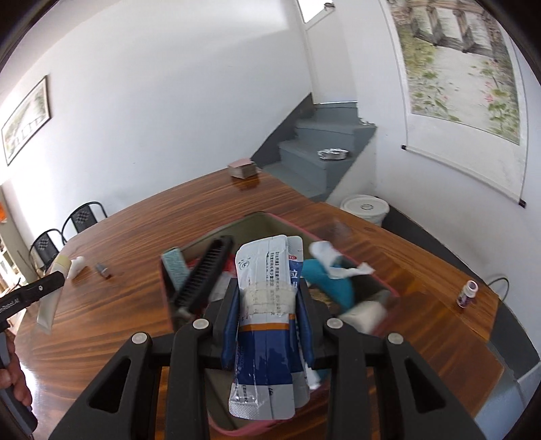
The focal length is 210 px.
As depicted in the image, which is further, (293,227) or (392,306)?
(293,227)

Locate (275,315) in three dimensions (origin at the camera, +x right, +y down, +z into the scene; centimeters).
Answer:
(0.4, 4.1, 9.7)

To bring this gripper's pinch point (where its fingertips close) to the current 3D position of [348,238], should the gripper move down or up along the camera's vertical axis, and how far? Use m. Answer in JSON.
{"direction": "up", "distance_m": 0.026}

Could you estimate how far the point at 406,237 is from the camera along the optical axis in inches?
44.84

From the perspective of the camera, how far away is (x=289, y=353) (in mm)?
85

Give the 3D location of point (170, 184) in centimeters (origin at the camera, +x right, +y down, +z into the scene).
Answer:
(-95.1, -46.4, 185.8)

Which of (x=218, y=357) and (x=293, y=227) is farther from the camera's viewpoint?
(x=293, y=227)

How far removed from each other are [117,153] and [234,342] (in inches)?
86.82

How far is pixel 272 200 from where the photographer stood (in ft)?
1.578

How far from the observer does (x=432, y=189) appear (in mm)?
843

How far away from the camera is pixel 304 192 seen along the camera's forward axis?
1392 mm

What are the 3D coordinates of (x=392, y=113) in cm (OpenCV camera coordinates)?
(74.0, -70.0, 92.1)

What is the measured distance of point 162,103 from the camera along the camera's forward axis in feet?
4.785

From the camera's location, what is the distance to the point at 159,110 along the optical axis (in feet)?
4.884

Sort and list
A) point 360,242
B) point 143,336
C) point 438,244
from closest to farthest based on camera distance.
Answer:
1. point 143,336
2. point 360,242
3. point 438,244

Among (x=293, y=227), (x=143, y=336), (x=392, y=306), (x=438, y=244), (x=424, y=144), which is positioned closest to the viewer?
(x=143, y=336)

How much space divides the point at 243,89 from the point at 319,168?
1.108 metres

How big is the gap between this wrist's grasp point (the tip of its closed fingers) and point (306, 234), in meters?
0.132

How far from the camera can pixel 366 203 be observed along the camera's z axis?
4.025 ft

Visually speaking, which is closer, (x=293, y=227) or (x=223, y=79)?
(x=293, y=227)

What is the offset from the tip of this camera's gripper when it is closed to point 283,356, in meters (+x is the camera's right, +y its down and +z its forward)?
(0.007, 0.021, -0.046)

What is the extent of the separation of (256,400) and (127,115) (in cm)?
219.7

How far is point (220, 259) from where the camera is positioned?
21.9 centimetres

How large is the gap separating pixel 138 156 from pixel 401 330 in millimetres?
2169

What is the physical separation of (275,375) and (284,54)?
2.284 meters

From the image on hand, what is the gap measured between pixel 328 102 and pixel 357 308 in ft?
6.611

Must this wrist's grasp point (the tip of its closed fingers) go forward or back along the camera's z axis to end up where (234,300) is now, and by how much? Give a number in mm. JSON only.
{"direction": "back", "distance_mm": 29}
